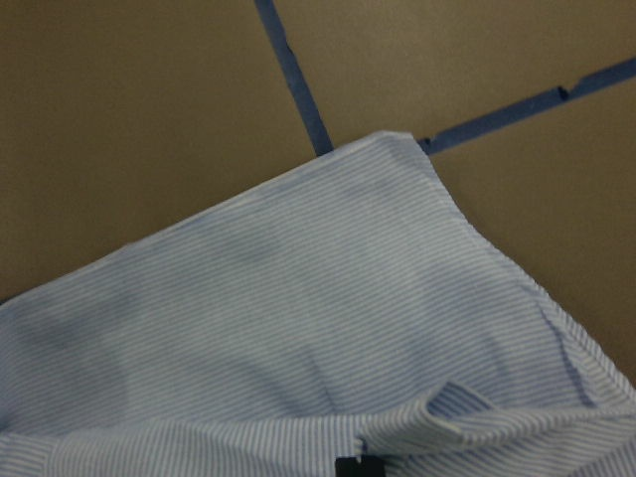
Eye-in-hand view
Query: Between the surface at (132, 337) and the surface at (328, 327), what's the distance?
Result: Roughly 4 inches.
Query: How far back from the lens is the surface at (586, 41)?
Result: 10 inches or so.
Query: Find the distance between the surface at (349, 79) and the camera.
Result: Maybe 10 inches.
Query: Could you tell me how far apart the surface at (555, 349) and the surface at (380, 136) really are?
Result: It comes to 5 inches.
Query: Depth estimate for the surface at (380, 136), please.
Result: Maybe 9 inches.
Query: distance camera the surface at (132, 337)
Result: Roughly 9 inches from the viewpoint.
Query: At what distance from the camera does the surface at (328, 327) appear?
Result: Approximately 9 inches.
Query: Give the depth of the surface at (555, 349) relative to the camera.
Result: It's 8 inches away.
